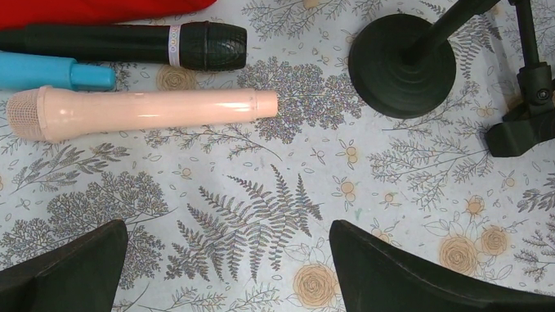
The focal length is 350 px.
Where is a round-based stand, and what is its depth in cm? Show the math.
Position in the image: (403, 89)
Opposite edges: (364, 29), (439, 104)
Size in pixels = √((439 − 364)² + (104 − 29)²) = 106 px
Physical size ≈ 10.6 cm
Depth = focal length × physical size / size in pixels = 350 × 10.6 / 106 = 35.0 cm
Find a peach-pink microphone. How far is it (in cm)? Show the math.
Position in the image: (54, 115)
Opposite edges: (6, 113), (273, 116)
Size in pixels = √((273 − 6)² + (116 − 113)²) = 267 px
Physical size ≈ 22.7 cm
Depth = focal length × physical size / size in pixels = 350 × 22.7 / 267 = 29.8 cm
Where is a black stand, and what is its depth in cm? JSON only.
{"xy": [400, 53], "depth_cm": 34.4}
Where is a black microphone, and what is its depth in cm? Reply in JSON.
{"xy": [196, 45], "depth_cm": 31.0}
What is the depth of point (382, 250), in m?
0.104
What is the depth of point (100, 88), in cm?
32.1
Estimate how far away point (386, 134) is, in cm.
35.3
